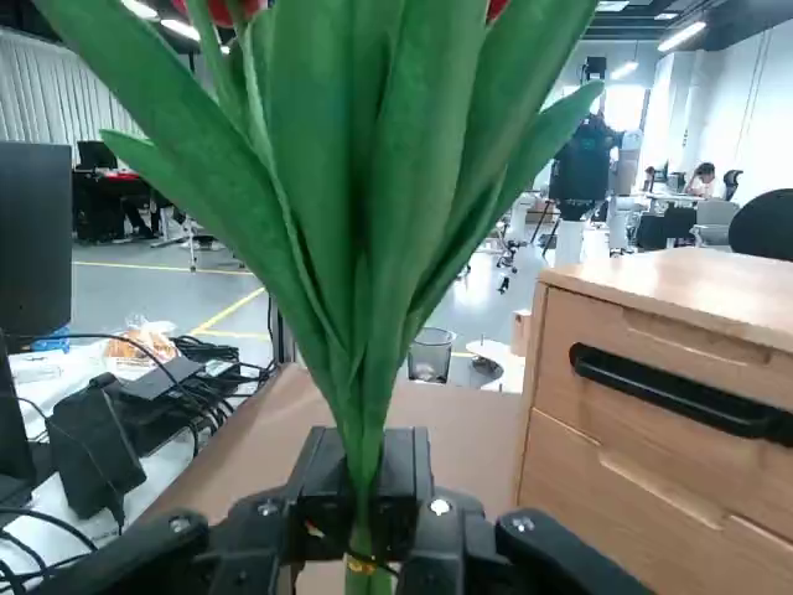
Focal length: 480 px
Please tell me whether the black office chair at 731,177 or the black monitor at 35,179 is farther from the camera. the black office chair
